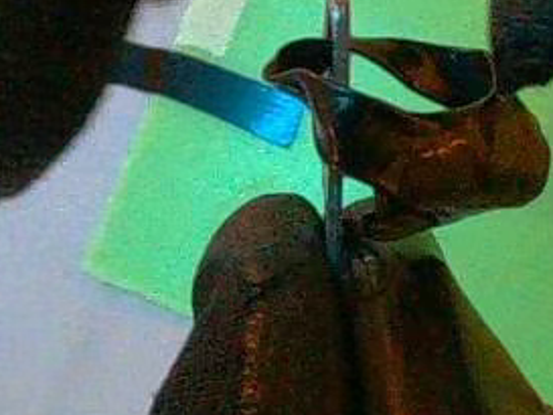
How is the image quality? The image is grainy and low in resolution, with blotchy colours.
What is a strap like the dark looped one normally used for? Fastening or holding things
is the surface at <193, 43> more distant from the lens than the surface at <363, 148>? yep
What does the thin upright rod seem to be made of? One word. Metal
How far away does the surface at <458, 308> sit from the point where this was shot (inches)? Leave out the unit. 2.8
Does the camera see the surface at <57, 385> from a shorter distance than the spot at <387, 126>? nope
